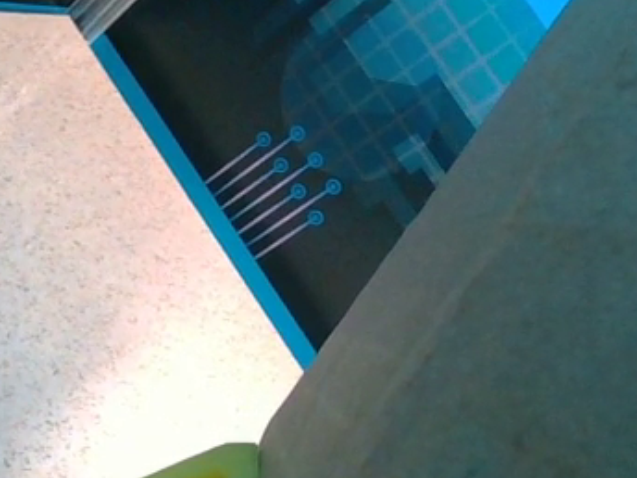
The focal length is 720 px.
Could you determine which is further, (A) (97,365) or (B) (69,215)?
(B) (69,215)

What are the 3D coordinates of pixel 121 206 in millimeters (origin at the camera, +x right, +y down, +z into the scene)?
(-197, -32, 706)

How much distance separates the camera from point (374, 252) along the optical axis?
83.3cm

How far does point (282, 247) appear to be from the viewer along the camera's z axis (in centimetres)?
86.5

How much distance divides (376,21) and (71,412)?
502mm

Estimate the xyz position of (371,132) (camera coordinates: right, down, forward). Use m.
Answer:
(0.057, -0.118, 0.802)

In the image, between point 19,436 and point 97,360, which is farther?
point 97,360

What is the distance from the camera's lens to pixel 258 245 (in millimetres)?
874

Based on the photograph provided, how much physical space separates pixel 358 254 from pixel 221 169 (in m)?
0.195

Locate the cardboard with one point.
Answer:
(587,325)

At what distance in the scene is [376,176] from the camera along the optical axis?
2.662 feet

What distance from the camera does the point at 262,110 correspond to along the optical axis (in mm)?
835

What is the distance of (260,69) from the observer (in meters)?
0.824

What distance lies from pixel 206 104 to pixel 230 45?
0.076 meters

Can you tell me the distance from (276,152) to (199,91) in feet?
0.400

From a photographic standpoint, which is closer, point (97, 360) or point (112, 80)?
point (97, 360)

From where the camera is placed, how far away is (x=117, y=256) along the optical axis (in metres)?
0.662

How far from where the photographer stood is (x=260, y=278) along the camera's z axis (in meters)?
0.864
